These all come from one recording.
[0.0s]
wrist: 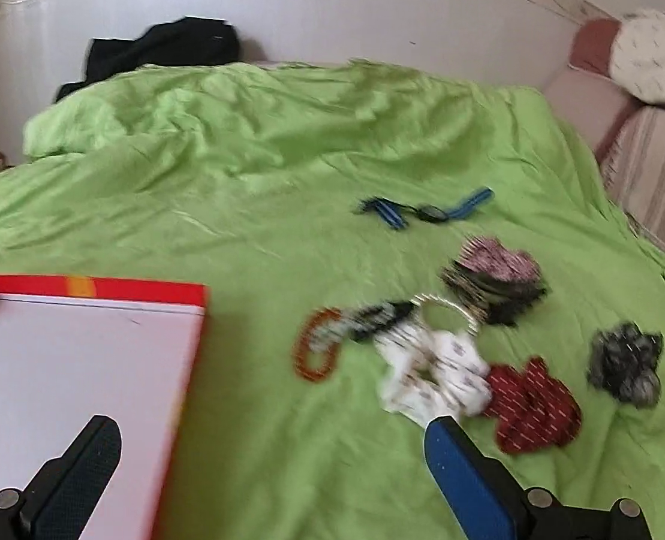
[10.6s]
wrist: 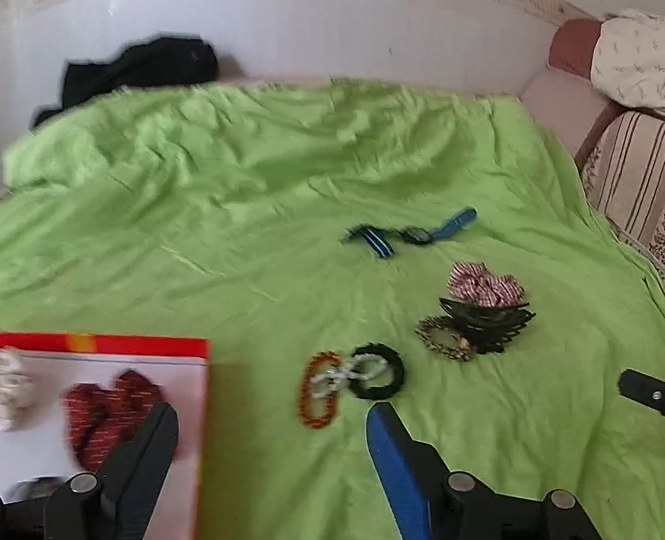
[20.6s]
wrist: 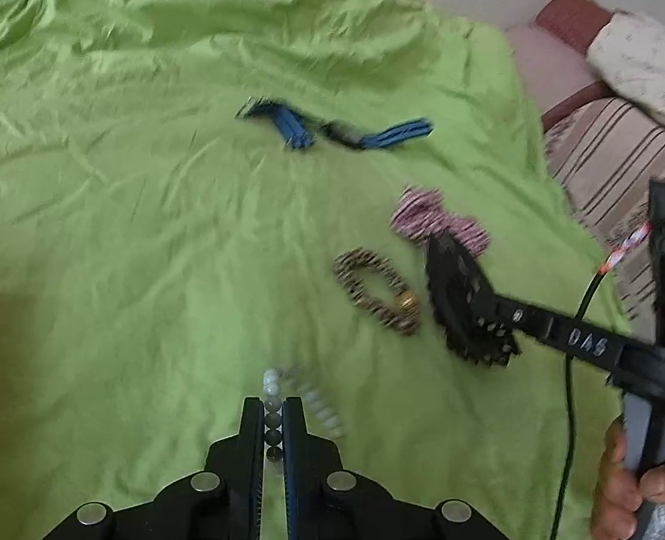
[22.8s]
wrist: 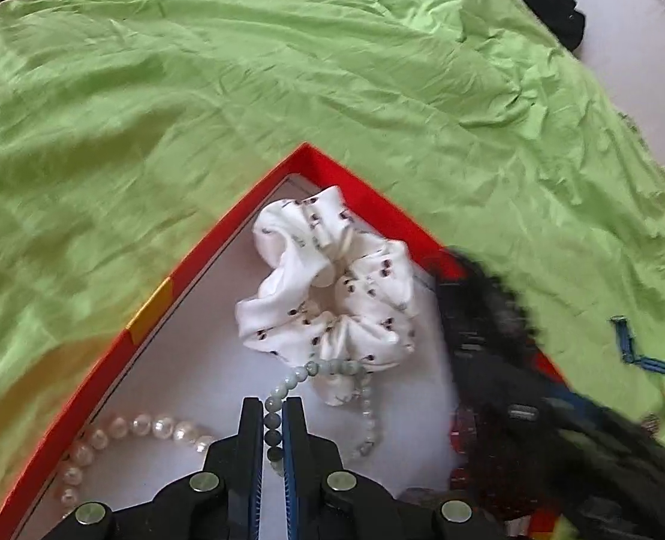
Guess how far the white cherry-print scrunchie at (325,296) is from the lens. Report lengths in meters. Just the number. 0.152
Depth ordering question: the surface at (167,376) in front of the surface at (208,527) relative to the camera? Nope.
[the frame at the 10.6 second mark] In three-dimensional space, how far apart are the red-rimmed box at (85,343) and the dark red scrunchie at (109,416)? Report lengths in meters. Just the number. 0.104
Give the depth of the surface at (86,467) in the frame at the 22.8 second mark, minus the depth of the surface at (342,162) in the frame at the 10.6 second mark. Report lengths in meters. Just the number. -0.484
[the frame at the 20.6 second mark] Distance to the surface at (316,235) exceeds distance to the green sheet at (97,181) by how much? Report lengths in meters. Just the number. 0.058
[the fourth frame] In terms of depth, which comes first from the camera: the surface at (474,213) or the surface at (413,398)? surface at (413,398)
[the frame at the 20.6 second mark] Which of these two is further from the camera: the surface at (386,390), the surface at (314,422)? surface at (386,390)
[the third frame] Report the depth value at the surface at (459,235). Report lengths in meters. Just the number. 0.294
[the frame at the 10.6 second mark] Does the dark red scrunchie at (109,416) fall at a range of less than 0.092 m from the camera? Nope.
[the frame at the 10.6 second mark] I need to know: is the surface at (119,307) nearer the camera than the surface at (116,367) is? Nope.
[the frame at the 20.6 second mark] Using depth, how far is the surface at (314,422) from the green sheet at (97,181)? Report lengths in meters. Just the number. 0.185
